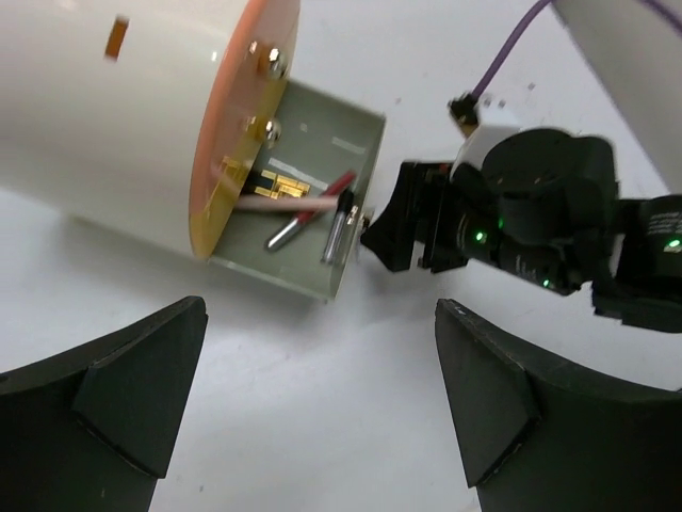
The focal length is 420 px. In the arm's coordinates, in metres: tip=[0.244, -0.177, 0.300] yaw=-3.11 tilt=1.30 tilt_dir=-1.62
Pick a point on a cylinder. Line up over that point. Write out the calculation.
Cylinder: pixel (139, 104)
Where the gripper would land: (248, 389)
Offset right in the picture ≈ -0.089 m
Offset up in the picture ≈ 0.123 m
Picture right, in the arm's axes = (cos(yaw), sin(yaw)) = (cos(-3.11), sin(-3.11)) = (-1.000, -0.032)
Picture up, in the arm's axes = (-sin(yaw), cos(yaw)) = (0.032, -1.000)
Move = offset right × picture right + offset up × picture up = -0.089 × (-1.000, -0.032) + 0.123 × (0.032, -1.000) = (0.093, -0.120) m
Goal = tip + move = (0.244, -0.177) + (0.093, -0.120) = (0.337, -0.297) m
Distance to move = √(0.093² + (-0.120)²) = 0.152 m
Already lined up (within 0.02 m)? 0.152 ≥ 0.02, so no
